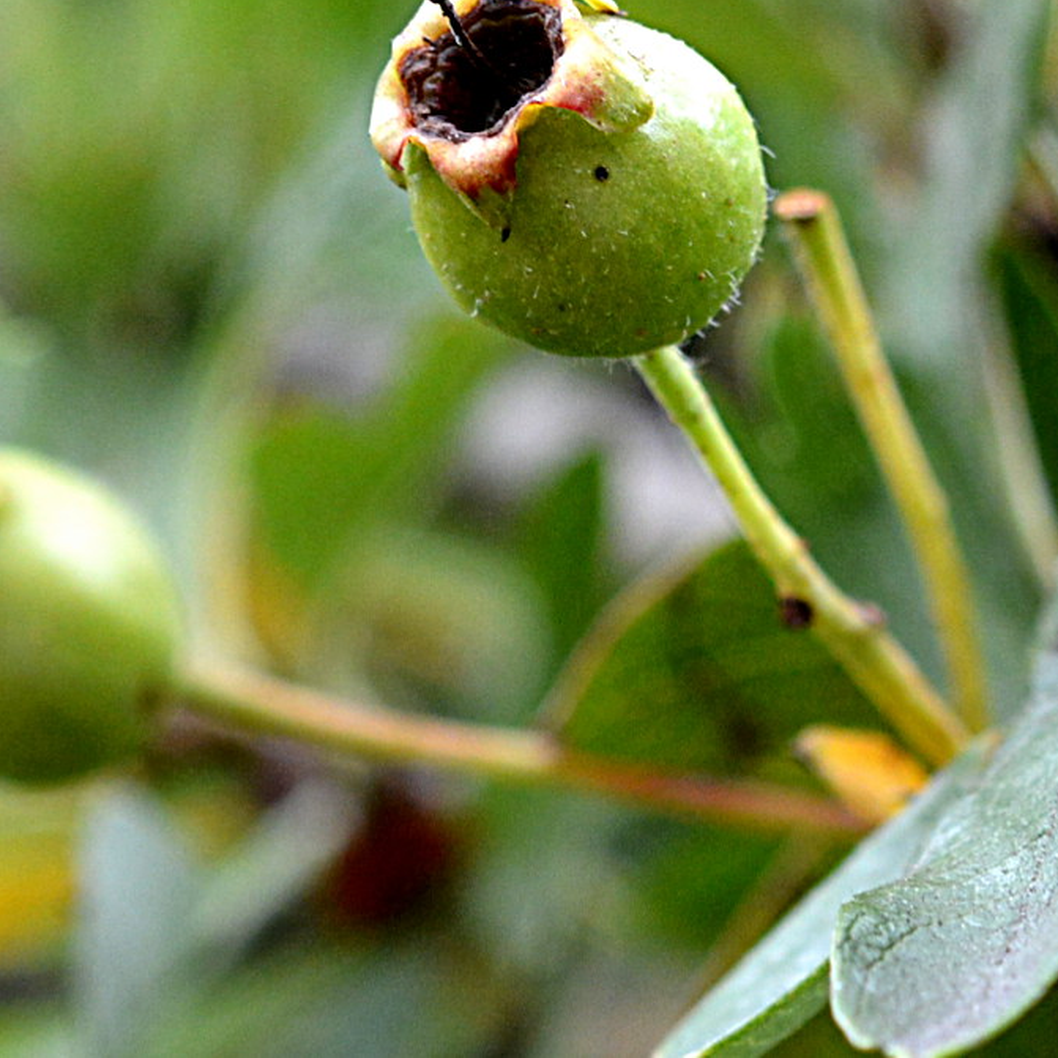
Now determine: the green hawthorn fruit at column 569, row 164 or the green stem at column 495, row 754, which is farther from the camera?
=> The green stem.
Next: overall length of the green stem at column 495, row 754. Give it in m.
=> About 0.021m.
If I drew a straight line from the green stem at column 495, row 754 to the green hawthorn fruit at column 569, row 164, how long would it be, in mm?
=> About 28mm.
